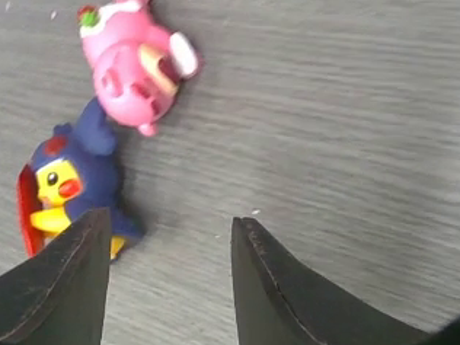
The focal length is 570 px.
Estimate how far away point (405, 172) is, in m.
0.193
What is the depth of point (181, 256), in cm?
23.6
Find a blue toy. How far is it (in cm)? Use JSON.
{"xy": [70, 178], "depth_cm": 22.8}
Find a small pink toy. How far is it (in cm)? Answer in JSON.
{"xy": [139, 58], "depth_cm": 21.6}
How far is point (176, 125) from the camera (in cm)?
24.0
